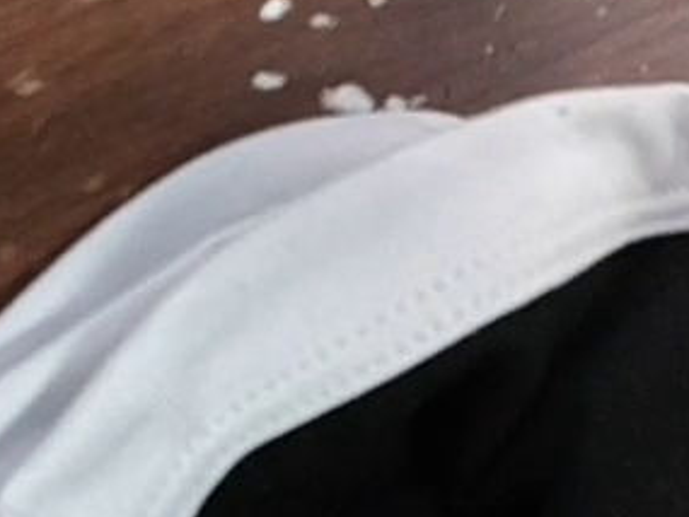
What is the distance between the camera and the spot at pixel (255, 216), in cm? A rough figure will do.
approx. 9 cm
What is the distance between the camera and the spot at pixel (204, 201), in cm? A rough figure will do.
approx. 9 cm
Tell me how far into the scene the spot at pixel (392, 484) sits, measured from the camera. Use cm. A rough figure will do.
approx. 9 cm
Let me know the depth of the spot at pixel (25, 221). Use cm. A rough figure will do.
approx. 8 cm
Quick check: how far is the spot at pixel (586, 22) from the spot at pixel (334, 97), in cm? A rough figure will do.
approx. 6 cm
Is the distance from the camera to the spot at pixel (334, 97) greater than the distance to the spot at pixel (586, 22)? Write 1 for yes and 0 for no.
0
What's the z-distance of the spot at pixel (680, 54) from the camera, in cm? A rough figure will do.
approx. 15 cm
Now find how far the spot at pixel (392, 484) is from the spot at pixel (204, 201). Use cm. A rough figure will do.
approx. 4 cm
